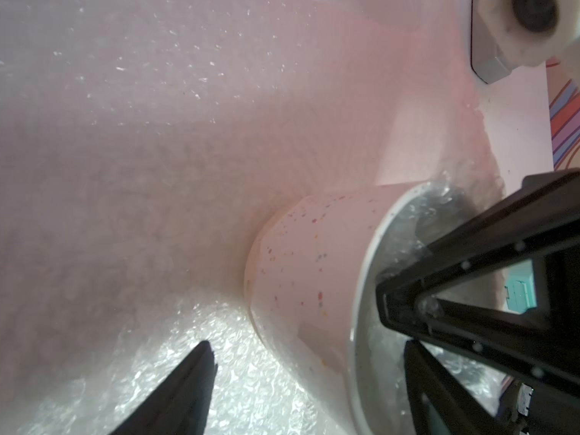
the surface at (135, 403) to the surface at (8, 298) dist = 6.4 centimeters
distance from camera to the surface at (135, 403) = 12.1 centimeters
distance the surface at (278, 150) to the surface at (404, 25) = 17.9 centimeters
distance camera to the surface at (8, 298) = 10.2 centimeters
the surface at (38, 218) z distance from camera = 10.6 centimeters
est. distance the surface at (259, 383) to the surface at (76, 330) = 9.3 centimeters
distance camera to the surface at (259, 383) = 15.1 centimeters
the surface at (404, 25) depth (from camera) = 22.1 centimeters
